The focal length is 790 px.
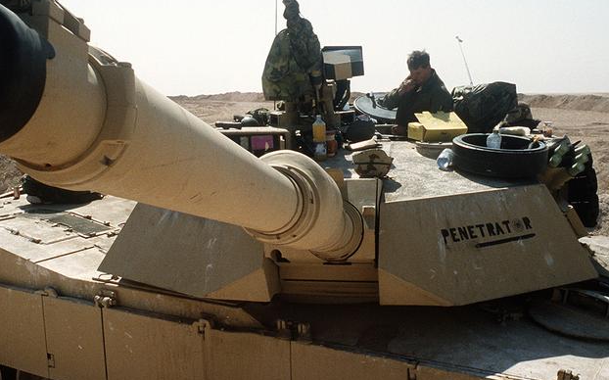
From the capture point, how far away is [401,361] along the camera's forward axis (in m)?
6.20

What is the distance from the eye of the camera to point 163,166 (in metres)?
3.49

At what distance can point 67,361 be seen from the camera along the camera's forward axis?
8.16 meters

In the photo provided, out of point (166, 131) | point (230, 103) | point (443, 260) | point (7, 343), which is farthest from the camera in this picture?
point (230, 103)

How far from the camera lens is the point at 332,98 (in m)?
9.19

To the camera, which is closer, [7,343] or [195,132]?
[195,132]

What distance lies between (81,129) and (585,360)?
4.52 meters

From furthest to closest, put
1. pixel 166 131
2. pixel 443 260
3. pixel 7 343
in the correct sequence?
pixel 7 343 > pixel 443 260 > pixel 166 131

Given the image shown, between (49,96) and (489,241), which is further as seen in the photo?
(489,241)

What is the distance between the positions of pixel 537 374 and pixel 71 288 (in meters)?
4.68

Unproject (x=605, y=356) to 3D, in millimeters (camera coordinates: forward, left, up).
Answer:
(6114, -2313, -1285)

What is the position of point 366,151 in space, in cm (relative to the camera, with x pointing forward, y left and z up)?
(703, -55, 34)

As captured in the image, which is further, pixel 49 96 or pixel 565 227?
pixel 565 227

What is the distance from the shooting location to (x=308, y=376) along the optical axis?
6.68 metres

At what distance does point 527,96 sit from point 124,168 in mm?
51300

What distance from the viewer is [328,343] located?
6.59 metres

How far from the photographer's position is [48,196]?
10668mm

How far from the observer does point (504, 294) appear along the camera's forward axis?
6610 millimetres

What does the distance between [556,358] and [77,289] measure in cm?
468

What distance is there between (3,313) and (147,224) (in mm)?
2434

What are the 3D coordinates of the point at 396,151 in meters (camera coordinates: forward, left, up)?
(8.47, -0.97, 0.41)

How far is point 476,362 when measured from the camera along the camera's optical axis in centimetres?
607

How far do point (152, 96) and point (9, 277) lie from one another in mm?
5977
